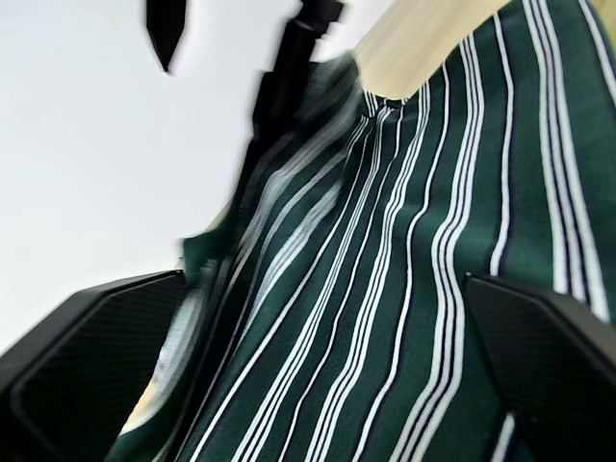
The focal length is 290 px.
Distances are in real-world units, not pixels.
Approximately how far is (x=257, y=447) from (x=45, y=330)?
100 mm

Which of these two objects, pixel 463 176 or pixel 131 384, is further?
pixel 463 176

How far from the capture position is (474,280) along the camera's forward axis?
8.1cm

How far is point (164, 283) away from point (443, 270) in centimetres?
9.5

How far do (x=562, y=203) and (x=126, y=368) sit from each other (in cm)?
13.3

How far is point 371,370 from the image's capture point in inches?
3.98

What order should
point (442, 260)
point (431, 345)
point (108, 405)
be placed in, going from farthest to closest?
1. point (442, 260)
2. point (431, 345)
3. point (108, 405)

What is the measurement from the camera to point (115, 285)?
0.067 m

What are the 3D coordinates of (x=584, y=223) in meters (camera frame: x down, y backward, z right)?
(-0.008, -0.085, 0.080)

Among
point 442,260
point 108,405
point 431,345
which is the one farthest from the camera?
point 442,260

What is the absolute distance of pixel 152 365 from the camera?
3.09 inches

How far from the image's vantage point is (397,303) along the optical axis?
116mm

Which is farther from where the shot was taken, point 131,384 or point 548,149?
point 548,149

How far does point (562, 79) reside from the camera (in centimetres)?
11.4

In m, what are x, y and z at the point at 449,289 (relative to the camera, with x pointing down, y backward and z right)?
(0.012, -0.091, 0.043)

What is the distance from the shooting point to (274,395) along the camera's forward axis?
0.437ft

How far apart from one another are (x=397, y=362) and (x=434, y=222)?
6.6cm

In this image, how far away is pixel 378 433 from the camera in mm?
92

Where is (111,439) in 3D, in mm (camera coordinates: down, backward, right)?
(42, -64, -44)

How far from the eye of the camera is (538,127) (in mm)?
114

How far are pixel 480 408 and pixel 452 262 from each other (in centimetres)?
5.3

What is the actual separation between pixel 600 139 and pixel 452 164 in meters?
0.055
